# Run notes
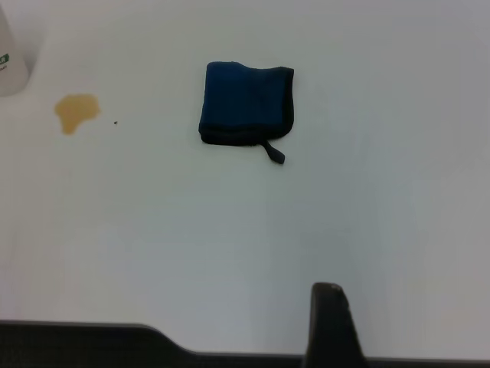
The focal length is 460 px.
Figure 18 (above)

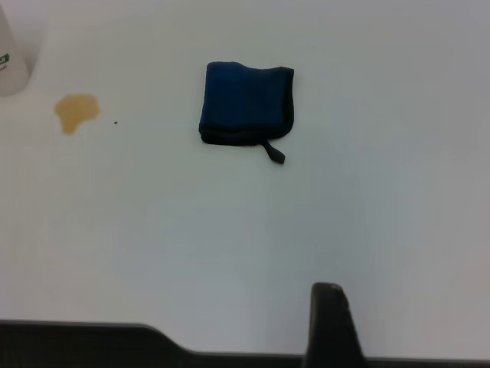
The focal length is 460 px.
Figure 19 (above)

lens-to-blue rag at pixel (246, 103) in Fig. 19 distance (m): 0.566
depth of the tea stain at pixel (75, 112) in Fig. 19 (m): 0.582
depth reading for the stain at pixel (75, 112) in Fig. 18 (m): 0.582
